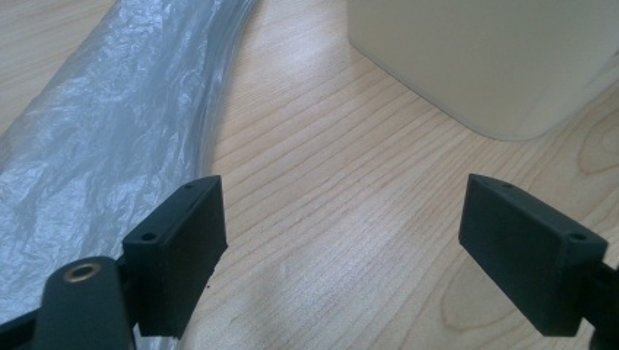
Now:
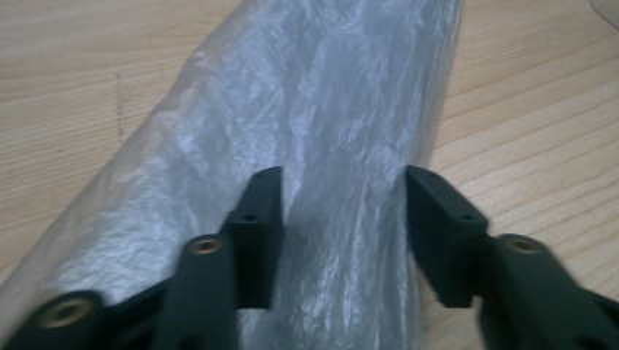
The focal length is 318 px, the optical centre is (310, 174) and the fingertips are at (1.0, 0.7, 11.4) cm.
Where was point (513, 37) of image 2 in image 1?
[283, 77]
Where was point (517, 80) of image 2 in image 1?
[278, 114]
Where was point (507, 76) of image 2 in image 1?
[271, 112]
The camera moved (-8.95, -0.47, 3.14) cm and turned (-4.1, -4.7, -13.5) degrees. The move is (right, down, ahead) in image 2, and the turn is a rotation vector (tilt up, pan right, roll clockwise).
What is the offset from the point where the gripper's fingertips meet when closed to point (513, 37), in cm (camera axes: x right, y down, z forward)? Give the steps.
Same point in image 1: (283, 77)
Lens distortion: small
With the camera's turn undone = (283, 77) rotated by (4.1, 4.7, 13.5) degrees = (335, 51)
Parallax in x = 335 - 513 = -178 px
Pixels from centre = 335 - 310 = 25 px
Depth = (focal length * move right - pixels from centre * move ahead) / parallax = (318 * (-8.95) - 25 * 3.14) / (-178) = (-2846.1 - 78.5) / (-178) = -2924.6 / (-178) = 16.4 cm
Right of the camera ~ 10.6 cm
Down from the camera ~ -7.2 cm
Offset = (right, down, depth) - fingertips = (10.6, -7.2, 16.4) - (1.0, 0.7, 11.4) = (9.6, -7.9, 5.0) cm
Between the fingers? no
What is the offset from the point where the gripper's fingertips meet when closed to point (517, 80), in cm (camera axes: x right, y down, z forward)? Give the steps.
Same point in image 1: (278, 114)
Lens distortion: small
With the camera's turn undone = (278, 114) rotated by (4.1, 4.7, 13.5) degrees = (321, 88)
Parallax in x = 321 - 517 = -196 px
Pixels from centre = 321 - 310 = 11 px
Depth = (focal length * move right - pixels from centre * move ahead) / parallax = (318 * (-8.95) - 11 * 3.14) / (-196) = (-2846.1 - 34.54) / (-196) = -2880.64 / (-196) = 14.7 cm
Right of the camera = (x - centre x) * depth / focal length = (517 - 310) * 14.7 / 318 = 9.6 cm
Down from the camera = (y - centre y) * depth / focal length = (80 - 174) * 14.7 / 318 = -4.3 cm
Offset = (right, down, depth) - fingertips = (9.6, -4.3, 14.7) - (1.0, 0.7, 11.4) = (8.6, -5.0, 3.3) cm
Between the fingers? no
